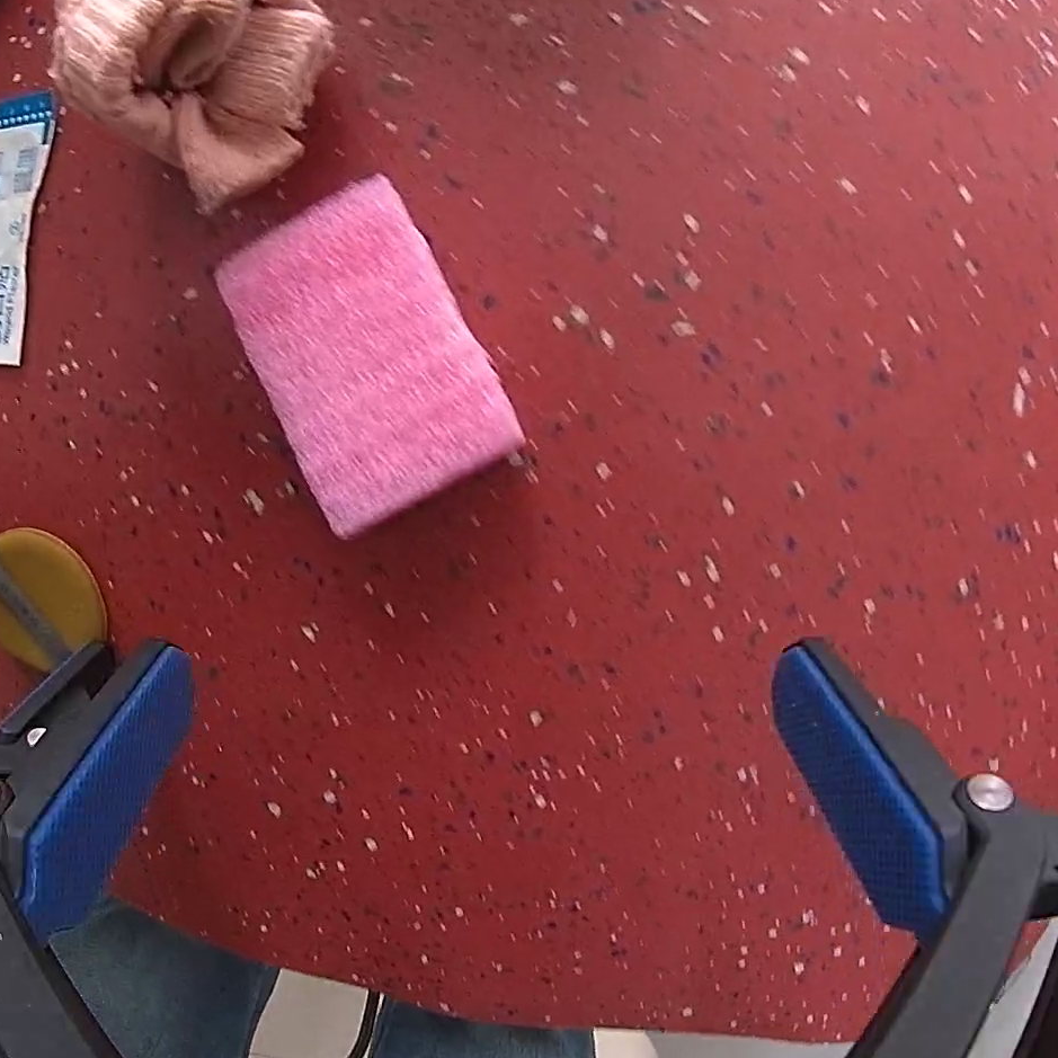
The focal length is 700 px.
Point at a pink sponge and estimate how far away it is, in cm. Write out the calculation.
Location: (383, 388)
Edges: (272, 403), (455, 306)
Span in the image = sqrt((455 - 272)^2 + (403 - 306)^2) = 207 px
True span ≈ 4.5 cm
Depth = focal length * true span / span in the image = 700 * 4.5 / 207 = 15.2 cm
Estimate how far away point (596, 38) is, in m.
0.151
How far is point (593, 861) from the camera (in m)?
0.174
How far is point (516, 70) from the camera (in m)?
0.154
